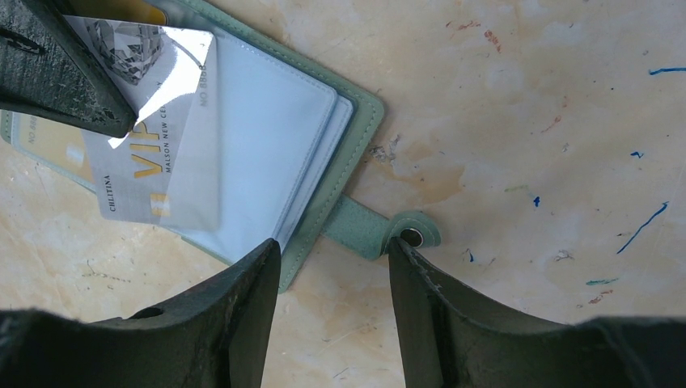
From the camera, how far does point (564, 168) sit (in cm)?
12.9

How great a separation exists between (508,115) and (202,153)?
0.121 metres

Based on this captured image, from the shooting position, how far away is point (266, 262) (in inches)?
4.67

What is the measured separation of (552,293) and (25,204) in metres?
0.268

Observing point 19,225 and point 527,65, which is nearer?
point 527,65

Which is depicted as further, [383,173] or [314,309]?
[314,309]

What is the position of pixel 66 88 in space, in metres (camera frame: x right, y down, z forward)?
(-0.097, -0.038, 0.121)

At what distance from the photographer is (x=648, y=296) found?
138mm

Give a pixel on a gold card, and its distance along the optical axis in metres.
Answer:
(45,137), 0.157 metres

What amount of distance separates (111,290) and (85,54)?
137mm

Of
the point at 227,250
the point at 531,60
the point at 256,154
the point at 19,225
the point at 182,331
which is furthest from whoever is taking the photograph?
the point at 19,225

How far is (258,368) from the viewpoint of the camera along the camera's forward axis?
0.110m

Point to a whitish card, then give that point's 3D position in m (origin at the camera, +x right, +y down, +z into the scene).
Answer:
(146, 165), at (-0.084, -0.013, 0.148)

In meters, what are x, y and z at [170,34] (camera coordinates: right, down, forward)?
(-0.063, -0.059, 0.126)

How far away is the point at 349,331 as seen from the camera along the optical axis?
0.174 m

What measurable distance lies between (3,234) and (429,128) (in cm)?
24.4

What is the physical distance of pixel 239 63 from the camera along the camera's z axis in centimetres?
13.0

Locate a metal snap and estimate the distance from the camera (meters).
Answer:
(412,237), 0.147 meters

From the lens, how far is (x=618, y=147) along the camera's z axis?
0.123 metres

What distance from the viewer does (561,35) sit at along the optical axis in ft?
0.377
